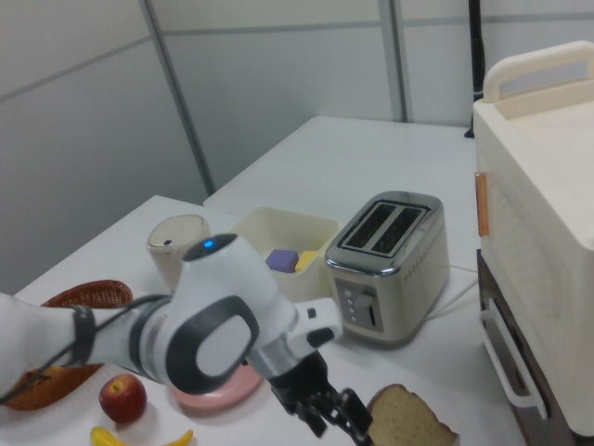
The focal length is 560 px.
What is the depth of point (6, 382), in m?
0.477
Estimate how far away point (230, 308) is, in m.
0.613
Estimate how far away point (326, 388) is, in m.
0.717
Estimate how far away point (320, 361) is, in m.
0.719
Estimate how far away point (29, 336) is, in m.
0.501
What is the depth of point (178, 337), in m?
0.586
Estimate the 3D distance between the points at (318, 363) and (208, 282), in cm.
19.5
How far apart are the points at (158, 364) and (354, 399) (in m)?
0.253
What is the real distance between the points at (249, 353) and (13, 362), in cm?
27.1
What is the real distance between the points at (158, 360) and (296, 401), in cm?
20.1
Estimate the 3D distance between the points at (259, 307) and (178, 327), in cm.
9.8
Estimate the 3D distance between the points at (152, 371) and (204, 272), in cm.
12.2
